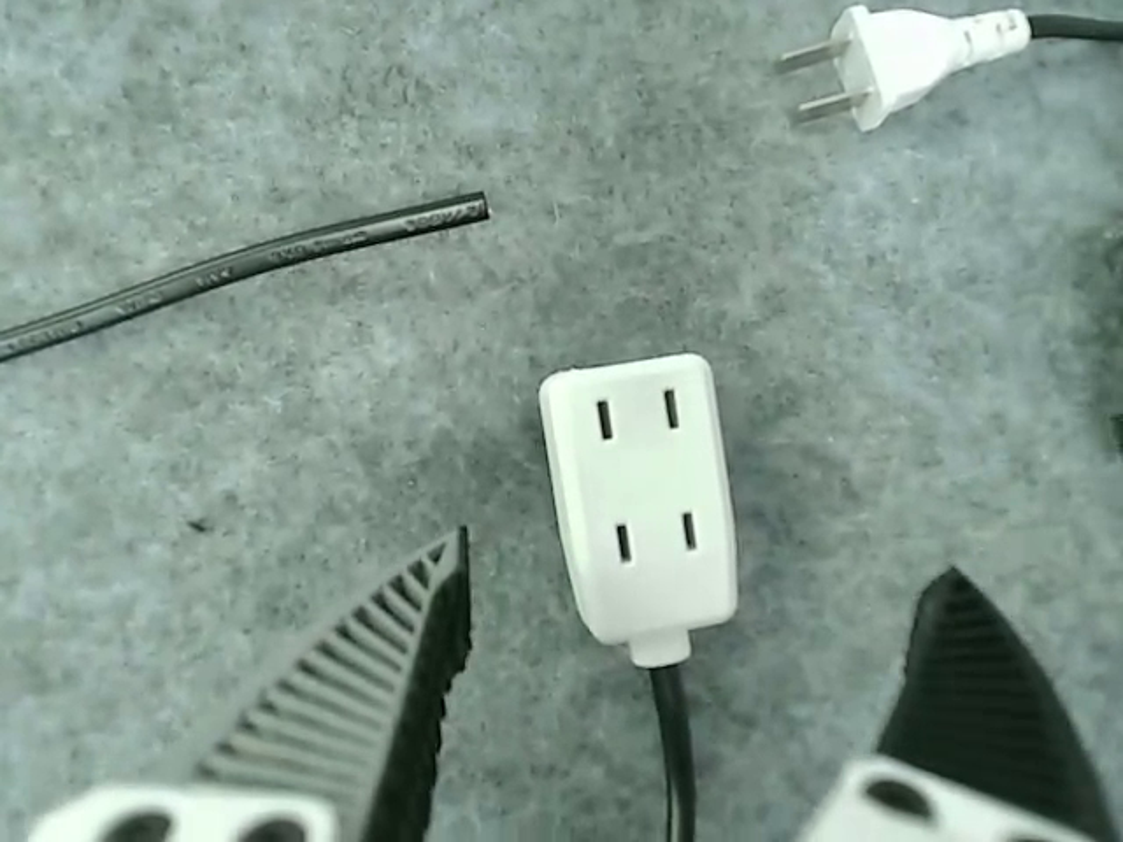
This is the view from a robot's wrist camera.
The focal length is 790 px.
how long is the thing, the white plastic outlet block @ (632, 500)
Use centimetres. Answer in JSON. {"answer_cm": 5.6}
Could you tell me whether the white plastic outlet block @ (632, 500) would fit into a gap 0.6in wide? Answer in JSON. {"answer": false}
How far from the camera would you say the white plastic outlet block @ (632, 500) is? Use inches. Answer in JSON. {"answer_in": 5.5}
